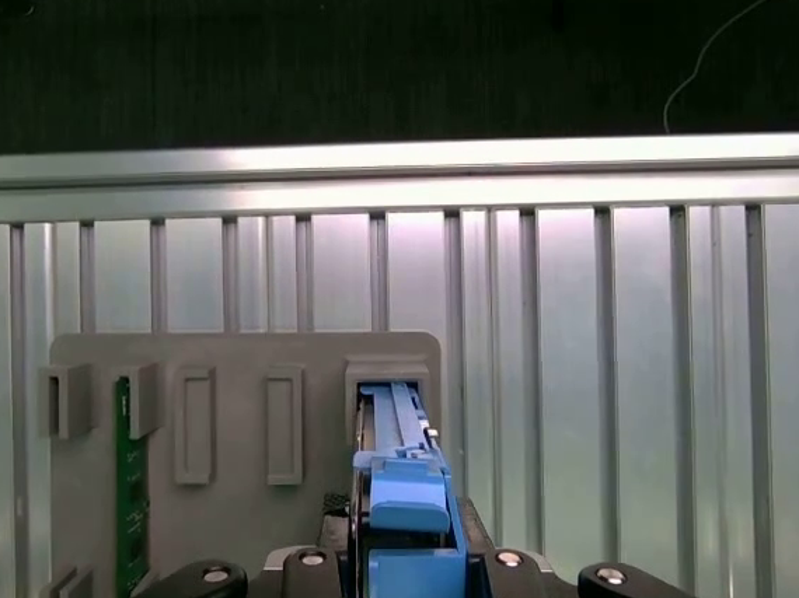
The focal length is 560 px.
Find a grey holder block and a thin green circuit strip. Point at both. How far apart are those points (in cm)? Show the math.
Grey holder block: at (285, 377), depth ≈ 28.0 cm
Thin green circuit strip: at (132, 496), depth ≈ 27.5 cm
Difference in the image plane ≈ 9.6 cm
Depth difference = 28.0 - 27.5 = 0.5 cm
Straight-line distance = sqrt(difference in the image plane^2 + depth difference^2) = sqrt(9.6^2 + 0.5^2) = 9.6 cm
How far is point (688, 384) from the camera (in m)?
0.291
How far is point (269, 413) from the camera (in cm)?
28.1
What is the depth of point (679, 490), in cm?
29.0
